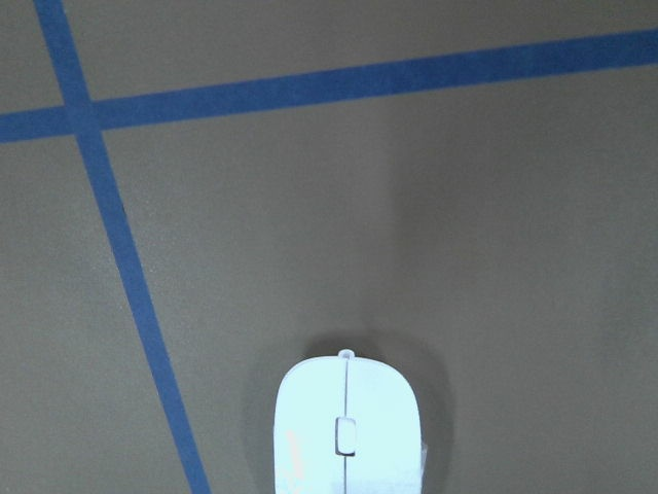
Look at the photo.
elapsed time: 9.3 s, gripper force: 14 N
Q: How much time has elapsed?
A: The elapsed time is 9.3 s.
Q: How much depth separates the surface at column 345, row 146 from the surface at column 210, row 390? [cm] Leave out the unit.
A: 5.0
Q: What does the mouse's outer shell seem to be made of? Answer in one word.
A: Plastic
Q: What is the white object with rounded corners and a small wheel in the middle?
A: It is a computer mouse.
Q: Determine whether the mouse seen at column 348, row 431 is positioned at a distance of less than 20 cm from the camera. Answer yes or no.
A: yes
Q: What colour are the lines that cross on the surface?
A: The crossing lines are blue.
Q: For the log: distance between the mouse seen at column 348, row 431 and the surface at column 345, row 146? [cm] Leave out the unit.
A: 9.8
